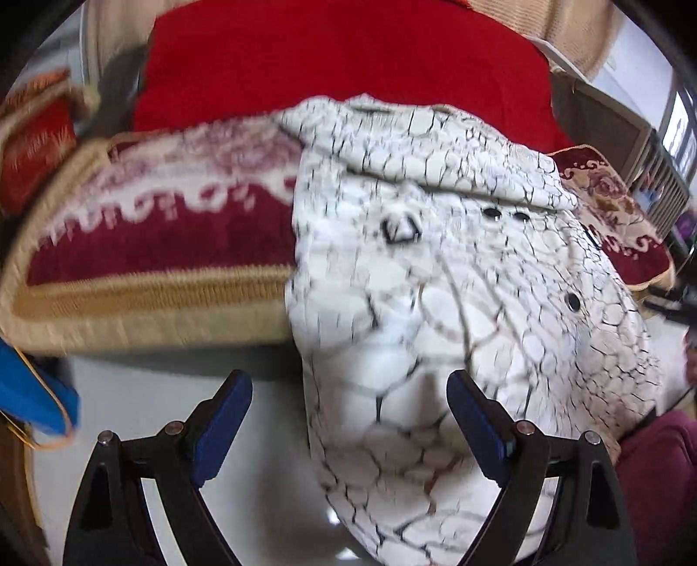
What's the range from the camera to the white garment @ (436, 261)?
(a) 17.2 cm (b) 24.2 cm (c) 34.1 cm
a
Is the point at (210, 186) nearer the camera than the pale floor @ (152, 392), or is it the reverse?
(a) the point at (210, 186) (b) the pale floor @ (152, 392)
a
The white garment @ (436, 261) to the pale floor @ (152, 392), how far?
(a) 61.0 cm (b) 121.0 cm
a
